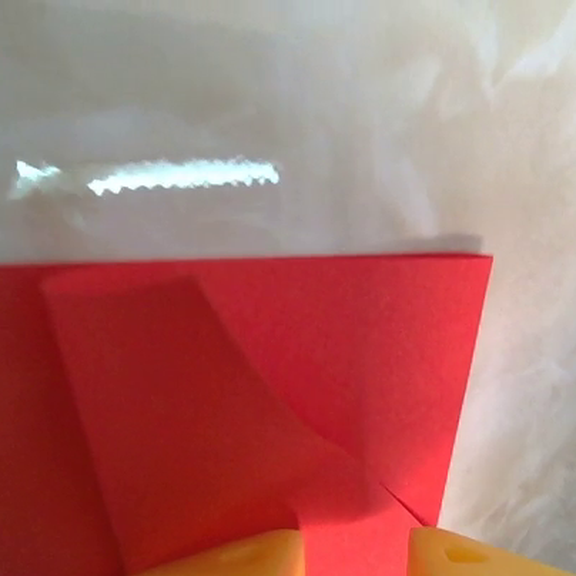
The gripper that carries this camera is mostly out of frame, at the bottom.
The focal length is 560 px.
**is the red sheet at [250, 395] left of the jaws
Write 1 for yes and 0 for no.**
1

